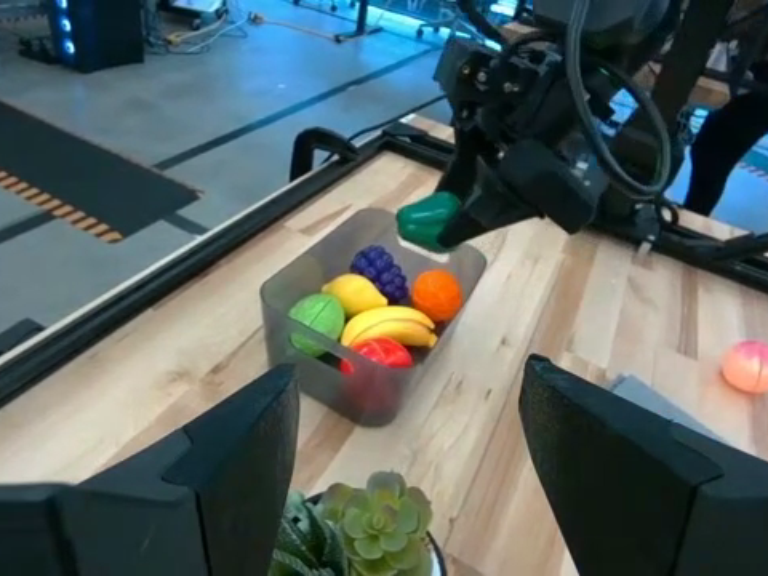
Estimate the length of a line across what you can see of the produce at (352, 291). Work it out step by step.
Real span ≈ 4.5 cm
Opposite edges: (338, 277), (371, 310)
Span in the image = √((371 − 338)² + (310 − 277)²) = 47 px
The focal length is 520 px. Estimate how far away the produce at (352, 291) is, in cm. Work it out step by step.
Depth = focal length × real span ÷ span in the image = 520 × 4.5 ÷ 47 = 49.8 cm
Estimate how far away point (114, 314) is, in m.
0.46
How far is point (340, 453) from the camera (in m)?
0.40
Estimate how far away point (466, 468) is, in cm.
40.6
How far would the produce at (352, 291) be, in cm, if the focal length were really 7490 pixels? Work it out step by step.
Depth = focal length × real span ÷ span in the image = 7490 × 4.5 ÷ 47 = 717.1 cm
